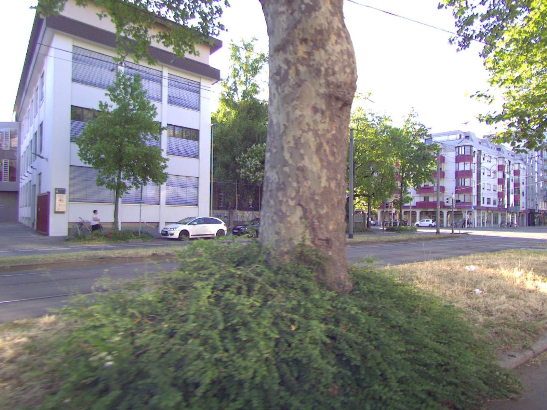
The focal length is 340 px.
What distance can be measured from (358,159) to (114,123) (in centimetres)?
2055

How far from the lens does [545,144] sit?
9.67m

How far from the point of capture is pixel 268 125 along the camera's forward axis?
11.3 feet

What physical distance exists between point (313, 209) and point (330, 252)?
0.40 meters

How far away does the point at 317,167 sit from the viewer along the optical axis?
10.2 feet

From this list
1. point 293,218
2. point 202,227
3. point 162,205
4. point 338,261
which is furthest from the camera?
point 162,205

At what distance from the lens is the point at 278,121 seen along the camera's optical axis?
3.22m

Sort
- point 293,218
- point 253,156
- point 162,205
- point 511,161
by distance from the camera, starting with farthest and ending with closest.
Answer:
point 511,161
point 253,156
point 162,205
point 293,218

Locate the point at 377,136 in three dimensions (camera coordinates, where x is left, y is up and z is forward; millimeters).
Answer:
(-9437, 5954, 30825)

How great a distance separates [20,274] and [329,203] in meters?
8.63

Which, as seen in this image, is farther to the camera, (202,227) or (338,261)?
(202,227)

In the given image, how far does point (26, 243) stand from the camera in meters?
16.1

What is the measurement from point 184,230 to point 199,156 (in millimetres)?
8544

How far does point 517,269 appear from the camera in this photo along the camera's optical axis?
293 inches

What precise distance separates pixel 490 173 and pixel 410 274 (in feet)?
254

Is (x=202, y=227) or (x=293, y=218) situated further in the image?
(x=202, y=227)

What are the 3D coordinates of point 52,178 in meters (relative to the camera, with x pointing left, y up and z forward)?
(13.61, 1.56, 20.60)

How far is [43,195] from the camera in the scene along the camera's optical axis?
21.3m

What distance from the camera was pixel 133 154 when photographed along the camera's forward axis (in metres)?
18.0

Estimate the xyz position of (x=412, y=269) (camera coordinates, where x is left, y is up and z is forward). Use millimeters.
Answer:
(-3060, -1368, 7462)

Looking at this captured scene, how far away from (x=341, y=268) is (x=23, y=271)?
8448 millimetres

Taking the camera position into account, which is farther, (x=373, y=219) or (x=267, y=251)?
(x=373, y=219)

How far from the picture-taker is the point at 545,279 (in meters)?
6.49
